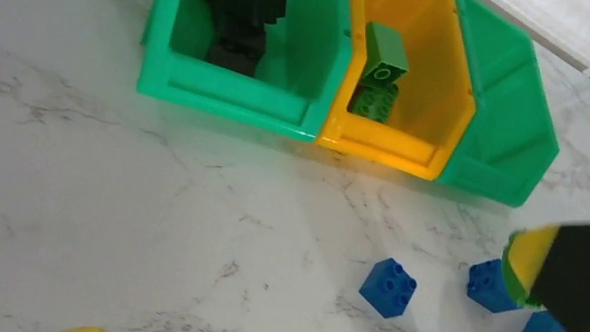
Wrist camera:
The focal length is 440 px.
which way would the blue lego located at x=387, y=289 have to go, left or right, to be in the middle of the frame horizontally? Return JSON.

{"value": "left"}

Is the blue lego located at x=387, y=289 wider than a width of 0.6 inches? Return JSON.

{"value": true}

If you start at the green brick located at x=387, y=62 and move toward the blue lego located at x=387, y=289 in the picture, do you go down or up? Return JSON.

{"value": "down"}

